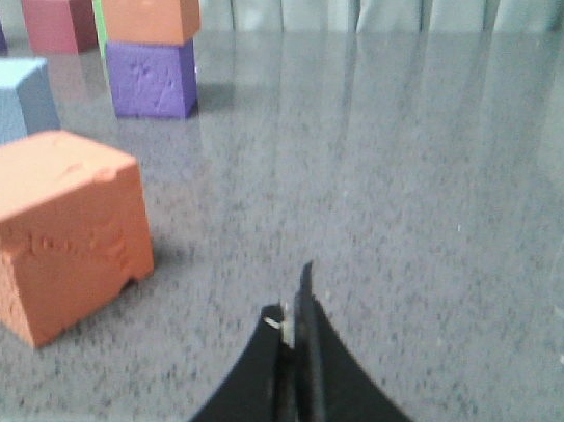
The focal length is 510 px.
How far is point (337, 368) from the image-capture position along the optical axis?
0.085 metres

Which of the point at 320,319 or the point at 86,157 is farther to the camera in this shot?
the point at 86,157

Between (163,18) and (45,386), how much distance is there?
28.1cm

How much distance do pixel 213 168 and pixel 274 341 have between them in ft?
0.861

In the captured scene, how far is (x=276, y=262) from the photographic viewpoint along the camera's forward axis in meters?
0.256

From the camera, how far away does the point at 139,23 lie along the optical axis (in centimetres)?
38.4

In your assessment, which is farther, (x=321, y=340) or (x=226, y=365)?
(x=226, y=365)

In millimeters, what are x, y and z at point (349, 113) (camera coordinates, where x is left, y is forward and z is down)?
(-58, 441, -85)

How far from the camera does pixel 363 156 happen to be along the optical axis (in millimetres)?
366

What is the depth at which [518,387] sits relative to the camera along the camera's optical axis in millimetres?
191

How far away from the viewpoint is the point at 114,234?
0.221 m

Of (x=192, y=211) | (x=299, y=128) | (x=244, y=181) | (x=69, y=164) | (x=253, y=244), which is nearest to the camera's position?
(x=69, y=164)

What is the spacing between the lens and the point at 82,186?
0.200 metres

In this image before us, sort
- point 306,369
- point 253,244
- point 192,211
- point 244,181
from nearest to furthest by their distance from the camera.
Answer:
point 306,369
point 253,244
point 192,211
point 244,181

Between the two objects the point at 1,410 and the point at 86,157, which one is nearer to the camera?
the point at 1,410

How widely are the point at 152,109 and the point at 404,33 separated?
16.97 inches

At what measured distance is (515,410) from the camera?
7.20 inches

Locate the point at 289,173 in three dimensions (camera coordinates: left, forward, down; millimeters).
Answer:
(-5, 341, -25)

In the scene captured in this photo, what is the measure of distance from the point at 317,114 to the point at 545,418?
0.308 meters

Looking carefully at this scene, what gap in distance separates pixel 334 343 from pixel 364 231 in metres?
0.190

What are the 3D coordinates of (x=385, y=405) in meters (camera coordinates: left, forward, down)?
(-0.015, 0.074, 0.028)

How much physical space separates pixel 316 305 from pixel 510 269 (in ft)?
0.572

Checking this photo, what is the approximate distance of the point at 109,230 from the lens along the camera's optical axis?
0.218 metres
